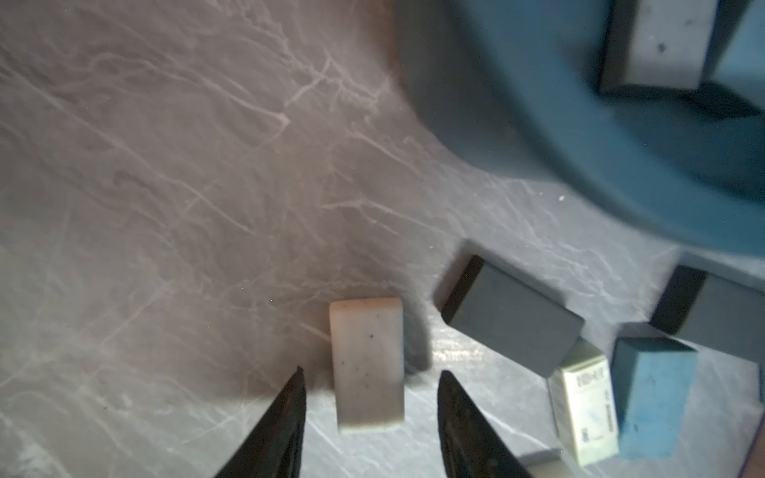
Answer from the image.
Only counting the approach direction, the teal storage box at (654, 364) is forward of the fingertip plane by 0.6 centimeters.
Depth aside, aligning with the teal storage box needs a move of 10.4 centimeters to the right and 0.3 centimeters up.
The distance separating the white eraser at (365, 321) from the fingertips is 2.5 centimeters.
